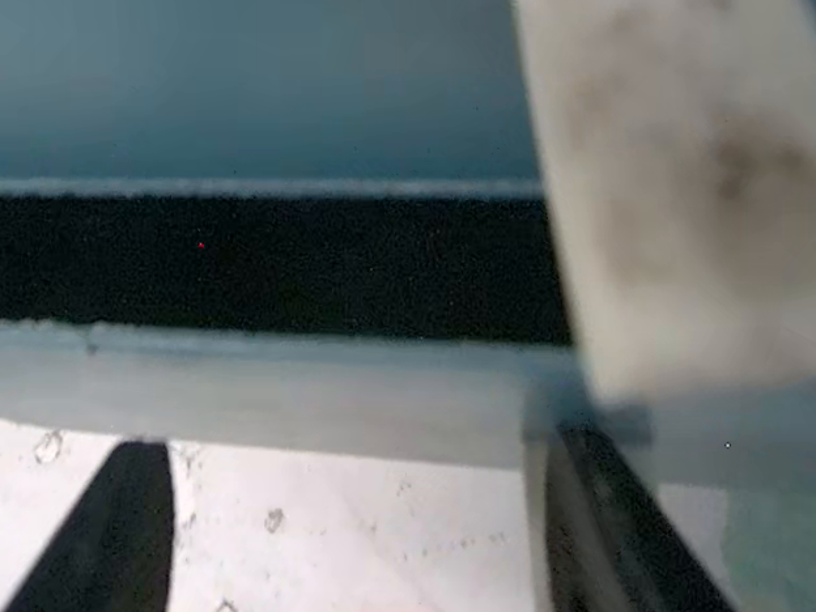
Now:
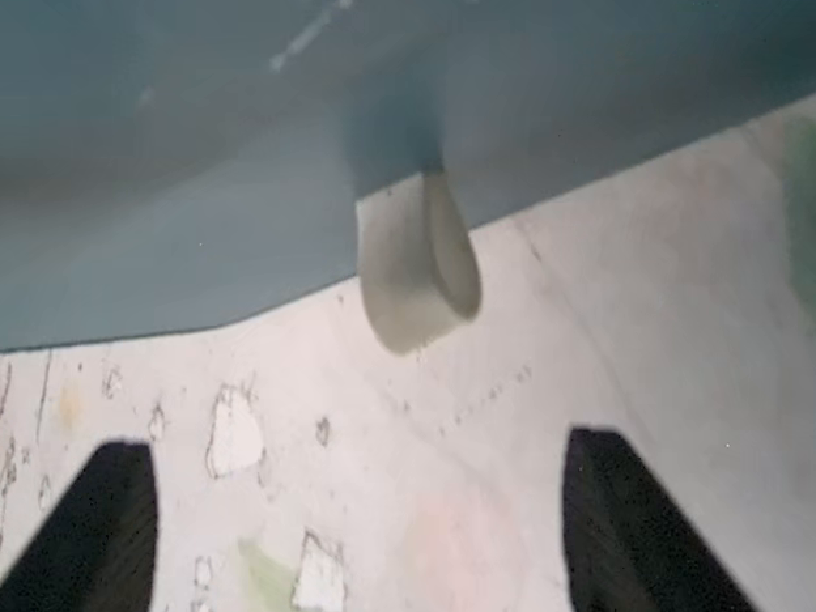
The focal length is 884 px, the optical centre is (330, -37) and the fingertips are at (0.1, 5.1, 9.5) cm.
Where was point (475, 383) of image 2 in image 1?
[449, 530]
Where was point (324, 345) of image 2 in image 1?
[300, 449]
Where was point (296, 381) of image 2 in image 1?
[254, 468]
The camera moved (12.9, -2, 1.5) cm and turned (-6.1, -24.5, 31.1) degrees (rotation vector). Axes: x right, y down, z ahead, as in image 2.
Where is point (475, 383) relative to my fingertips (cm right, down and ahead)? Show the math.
Match in image 1: (449, 530)
Lens distortion: small
Corrected for the turn = (449, 530) rotated by (6.1, 24.5, -31.1) degrees = (1175, 250)
Parallax in x = 1175 − 475 = 700 px
Pixels from centre = 1175 − 330 = 845 px
Depth = (focal length × move right − pixels from centre × move ahead) / parallax = (884 × 12.9 − 845 × 1.5) / 700 = (11403.6 − 1267.5) / 700 = 10136.1 / 700 = 14.5 cm
Right of the camera ≈ 2.3 cm
Down from the camera ≈ 6.4 cm
From the fingertips = (right, down, depth) − fingertips = (2.3, 6.4, 14.5) − (0.1, 5.1, 9.5) = (2.2, 1.3, 5.0) cm
Between the fingers? no
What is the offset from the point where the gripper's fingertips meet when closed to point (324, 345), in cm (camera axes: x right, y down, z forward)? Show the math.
Match in image 1: (300, 449)
Lens distortion: small
Corrected for the turn = (300, 449) rotated by (6.1, 24.5, -31.1) degrees = (936, 230)
Parallax in x = 936 − 324 = 612 px
Pixels from centre = 936 − 330 = 606 px
Depth = (focal length × move right − pixels from centre × move ahead) / parallax = (884 × 12.9 − 606 × 1.5) / 612 = (11403.6 − 909) / 612 = 10494.6 / 612 = 17.1 cm
Right of the camera ≈ -0.1 cm
Down from the camera ≈ 6.9 cm
From the fingertips = (right, down, depth) − fingertips = (-0.1, 6.9, 17.1) − (0.1, 5.1, 9.5) = (-0.2, 1.8, 7.6) cm
Between the fingers? no
